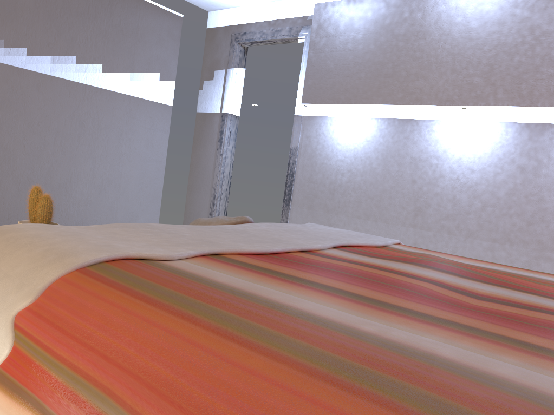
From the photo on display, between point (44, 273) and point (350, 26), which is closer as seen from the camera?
point (44, 273)

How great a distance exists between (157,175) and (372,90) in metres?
2.38

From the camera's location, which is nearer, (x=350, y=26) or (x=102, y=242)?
(x=102, y=242)

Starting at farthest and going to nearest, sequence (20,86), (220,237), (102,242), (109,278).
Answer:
(20,86) → (220,237) → (102,242) → (109,278)

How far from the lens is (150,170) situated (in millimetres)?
4821

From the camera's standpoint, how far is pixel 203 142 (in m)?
5.12

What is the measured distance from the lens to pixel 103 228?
149cm

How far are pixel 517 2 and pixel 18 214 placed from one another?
3.95 meters

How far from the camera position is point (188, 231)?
164cm

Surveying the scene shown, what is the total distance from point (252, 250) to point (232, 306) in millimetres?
565

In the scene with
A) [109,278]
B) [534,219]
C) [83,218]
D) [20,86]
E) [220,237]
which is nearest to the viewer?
[109,278]

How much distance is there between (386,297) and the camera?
1081mm

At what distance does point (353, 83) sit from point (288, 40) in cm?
107

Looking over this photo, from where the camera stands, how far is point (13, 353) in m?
0.91

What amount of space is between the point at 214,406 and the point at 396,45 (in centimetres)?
340

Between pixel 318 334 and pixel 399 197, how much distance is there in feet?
10.2

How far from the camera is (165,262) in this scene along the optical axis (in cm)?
117

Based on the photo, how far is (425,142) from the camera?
3617mm

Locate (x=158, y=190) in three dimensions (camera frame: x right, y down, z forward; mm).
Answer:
(-1214, -178, 4940)

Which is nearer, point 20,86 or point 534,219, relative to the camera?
point 534,219

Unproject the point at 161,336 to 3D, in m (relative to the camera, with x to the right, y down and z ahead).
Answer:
(-0.19, 0.21, 0.79)

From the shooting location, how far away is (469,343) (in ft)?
2.67

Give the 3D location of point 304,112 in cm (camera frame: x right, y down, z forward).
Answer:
(25, -86, 431)
